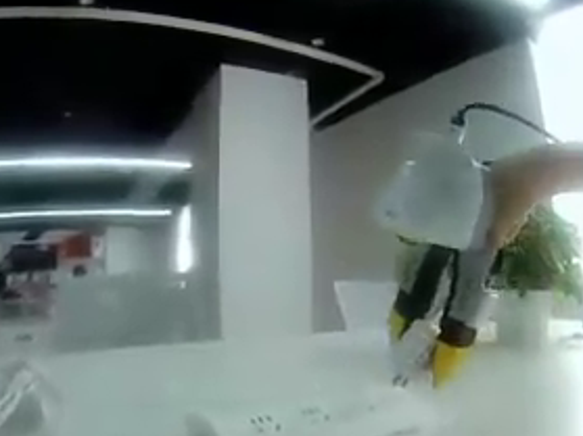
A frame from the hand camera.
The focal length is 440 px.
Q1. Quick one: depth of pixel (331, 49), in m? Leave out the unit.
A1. 2.795

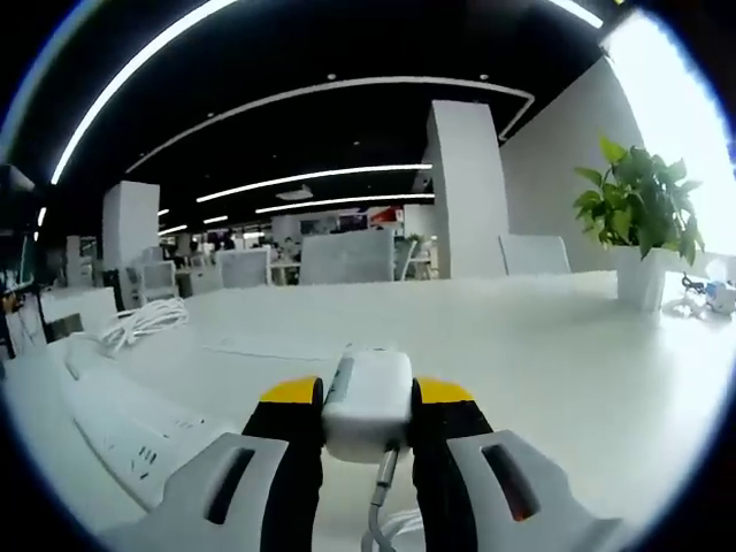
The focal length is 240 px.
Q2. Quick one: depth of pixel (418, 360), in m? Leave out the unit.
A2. 0.280

